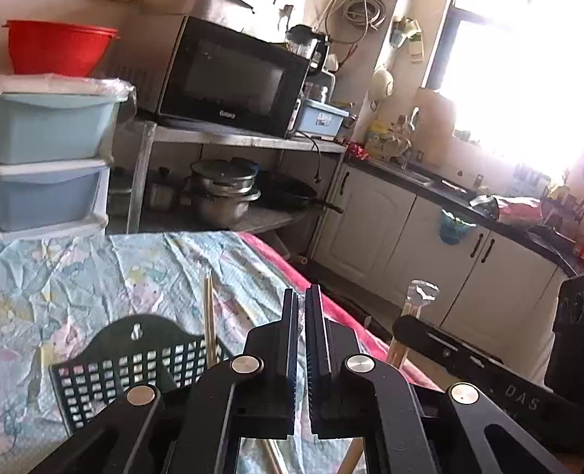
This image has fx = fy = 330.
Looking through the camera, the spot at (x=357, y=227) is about 1719mm away.
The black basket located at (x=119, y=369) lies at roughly 256mm from the camera.
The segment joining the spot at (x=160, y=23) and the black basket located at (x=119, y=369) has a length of 803mm.
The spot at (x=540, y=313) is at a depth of 1237mm.
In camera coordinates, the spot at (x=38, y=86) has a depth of 428mm.
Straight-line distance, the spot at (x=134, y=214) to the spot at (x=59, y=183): 213mm.
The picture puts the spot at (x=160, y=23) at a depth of 672mm.
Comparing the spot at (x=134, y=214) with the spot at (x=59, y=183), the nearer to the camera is the spot at (x=59, y=183).
